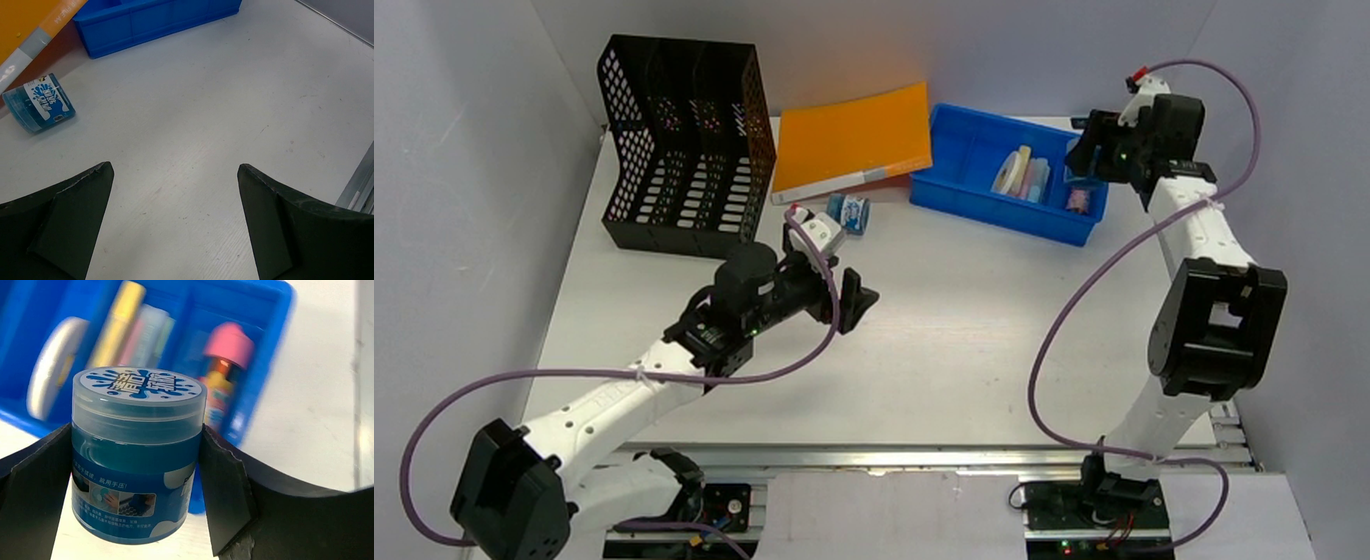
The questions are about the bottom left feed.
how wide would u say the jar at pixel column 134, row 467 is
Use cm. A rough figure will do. Around 6cm, I'd say.
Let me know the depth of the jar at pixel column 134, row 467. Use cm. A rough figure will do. That's 11cm.
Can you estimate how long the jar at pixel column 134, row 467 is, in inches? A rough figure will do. Roughly 3in at its longest.
